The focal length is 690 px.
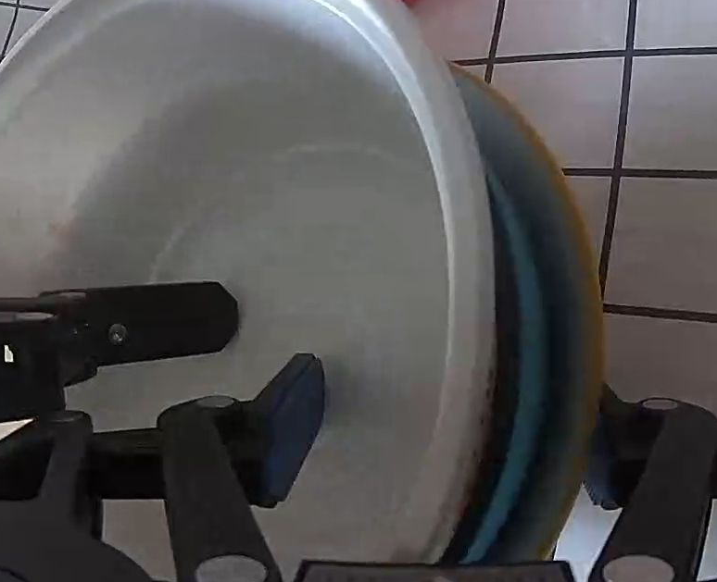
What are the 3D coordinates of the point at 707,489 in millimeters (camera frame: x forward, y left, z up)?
(69, -39, -24)

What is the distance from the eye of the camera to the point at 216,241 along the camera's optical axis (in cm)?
16.5

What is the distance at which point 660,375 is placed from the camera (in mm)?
167

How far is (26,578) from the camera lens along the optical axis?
57mm

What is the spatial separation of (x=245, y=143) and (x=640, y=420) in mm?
100

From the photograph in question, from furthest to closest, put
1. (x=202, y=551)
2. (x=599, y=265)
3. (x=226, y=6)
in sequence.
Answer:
(x=599, y=265)
(x=226, y=6)
(x=202, y=551)

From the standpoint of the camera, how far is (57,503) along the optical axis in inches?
2.73

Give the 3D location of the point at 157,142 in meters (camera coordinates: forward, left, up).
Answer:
(0.152, 0.047, 0.033)

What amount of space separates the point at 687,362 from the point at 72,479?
14.7cm

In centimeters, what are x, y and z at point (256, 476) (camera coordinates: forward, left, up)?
(9.8, 1.5, -2.7)

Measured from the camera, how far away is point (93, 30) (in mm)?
128

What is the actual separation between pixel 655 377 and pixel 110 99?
0.489ft

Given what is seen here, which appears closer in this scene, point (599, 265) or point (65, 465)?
point (65, 465)

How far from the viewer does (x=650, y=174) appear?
0.179 metres

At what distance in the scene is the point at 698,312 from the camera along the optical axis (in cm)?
16.4

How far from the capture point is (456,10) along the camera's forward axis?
231mm

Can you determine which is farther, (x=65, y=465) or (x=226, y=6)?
(x=226, y=6)

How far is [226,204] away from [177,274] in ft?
0.075

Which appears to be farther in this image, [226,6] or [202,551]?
[226,6]

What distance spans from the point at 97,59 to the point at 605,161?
139mm

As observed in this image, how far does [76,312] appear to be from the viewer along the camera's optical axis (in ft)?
0.440

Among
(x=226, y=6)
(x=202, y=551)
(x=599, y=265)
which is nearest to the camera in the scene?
(x=202, y=551)

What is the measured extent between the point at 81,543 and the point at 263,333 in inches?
3.85
